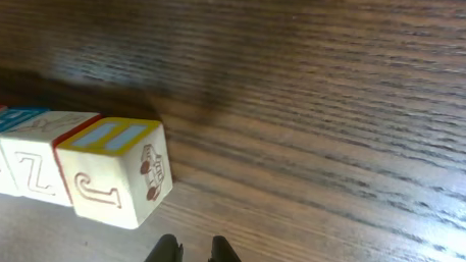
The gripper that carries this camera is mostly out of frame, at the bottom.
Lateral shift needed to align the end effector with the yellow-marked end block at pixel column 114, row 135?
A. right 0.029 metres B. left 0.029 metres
B. left 0.029 metres
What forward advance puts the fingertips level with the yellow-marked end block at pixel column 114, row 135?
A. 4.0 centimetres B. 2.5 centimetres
A. 4.0 centimetres
